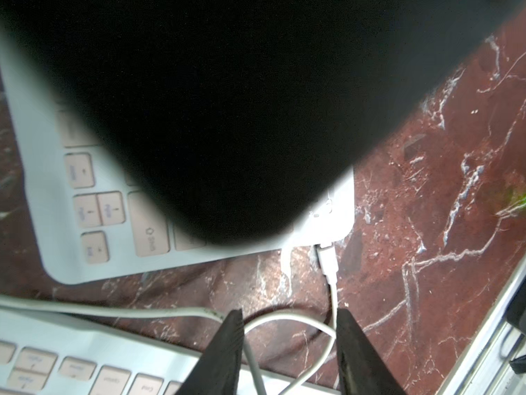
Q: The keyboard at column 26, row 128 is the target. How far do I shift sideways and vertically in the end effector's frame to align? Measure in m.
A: It's 0.109 m to the left and 0.064 m up in the gripper's frame.
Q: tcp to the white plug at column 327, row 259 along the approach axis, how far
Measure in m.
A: The white plug at column 327, row 259: 0.044 m.
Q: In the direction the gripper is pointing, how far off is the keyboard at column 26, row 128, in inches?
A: 1.4 in.
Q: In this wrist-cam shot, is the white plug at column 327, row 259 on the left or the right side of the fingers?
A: For the white plug at column 327, row 259, it's right.
